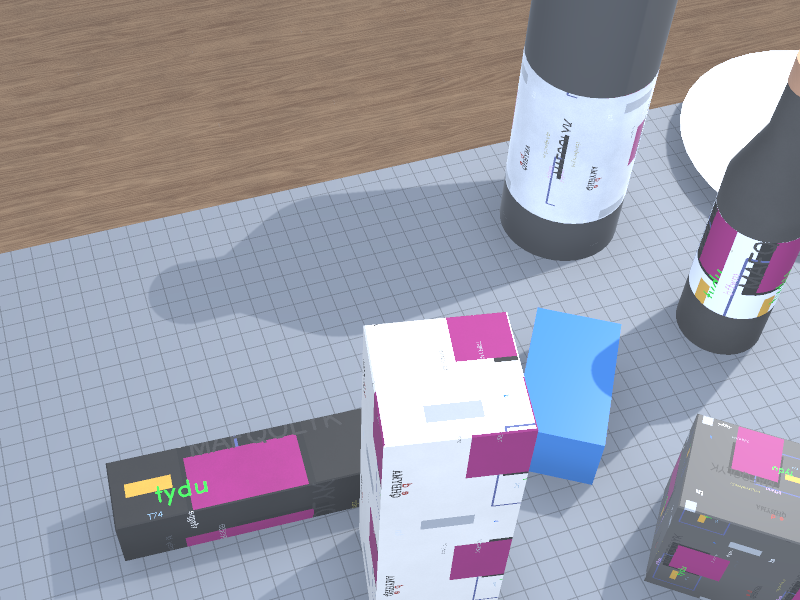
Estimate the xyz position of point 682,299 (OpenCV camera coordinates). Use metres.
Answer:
(0.195, 0.000, 0.796)

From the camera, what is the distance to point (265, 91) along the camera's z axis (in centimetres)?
220.1

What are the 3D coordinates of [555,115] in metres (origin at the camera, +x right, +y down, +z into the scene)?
(0.100, -0.118, 0.741)

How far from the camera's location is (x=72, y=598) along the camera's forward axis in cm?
66.4

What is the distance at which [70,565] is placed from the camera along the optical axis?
677 millimetres

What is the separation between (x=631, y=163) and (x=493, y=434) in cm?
34.6

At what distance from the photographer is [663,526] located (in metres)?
0.66

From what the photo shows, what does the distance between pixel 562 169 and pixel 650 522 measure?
0.777 ft

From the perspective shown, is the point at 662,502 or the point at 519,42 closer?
the point at 662,502

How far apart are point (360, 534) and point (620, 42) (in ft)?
1.09

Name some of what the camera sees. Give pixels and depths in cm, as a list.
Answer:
- block (570, 392): 71.2 cm

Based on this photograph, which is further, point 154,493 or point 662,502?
point 662,502

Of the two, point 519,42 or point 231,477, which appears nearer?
point 231,477

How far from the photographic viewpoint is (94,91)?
2.18 m

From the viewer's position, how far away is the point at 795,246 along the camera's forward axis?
0.71 m

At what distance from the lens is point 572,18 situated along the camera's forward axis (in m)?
0.68

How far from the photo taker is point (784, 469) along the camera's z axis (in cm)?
63.1

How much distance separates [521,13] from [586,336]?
1.76 meters
